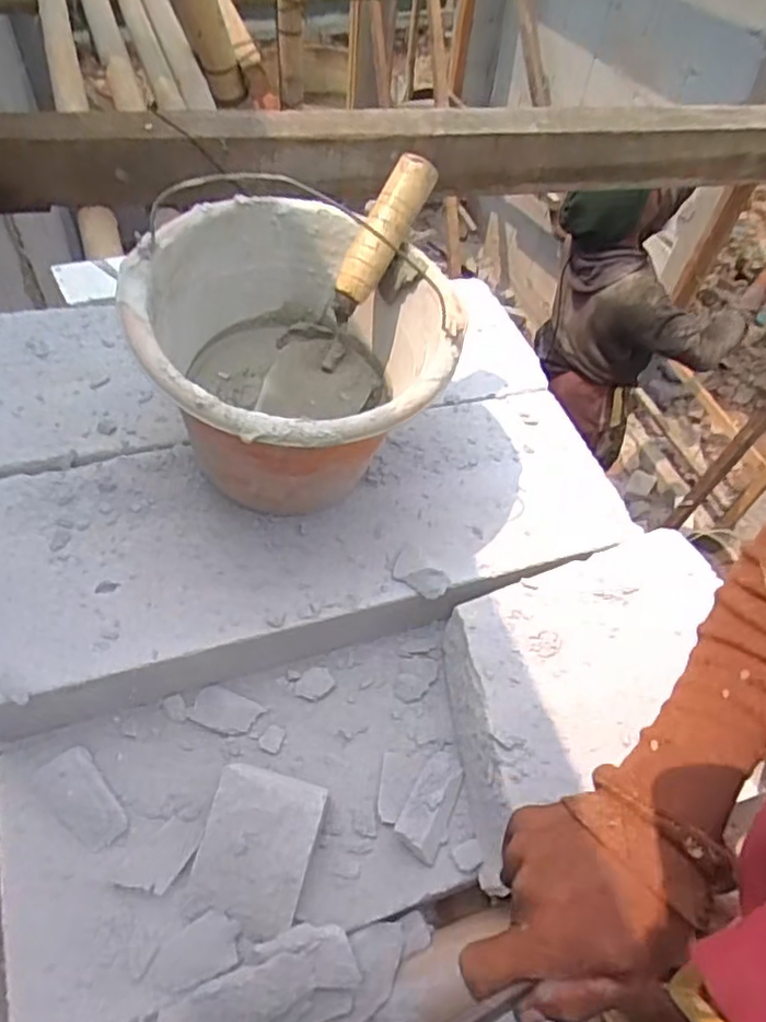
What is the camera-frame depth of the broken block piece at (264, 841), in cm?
48.1
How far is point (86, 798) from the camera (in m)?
0.493
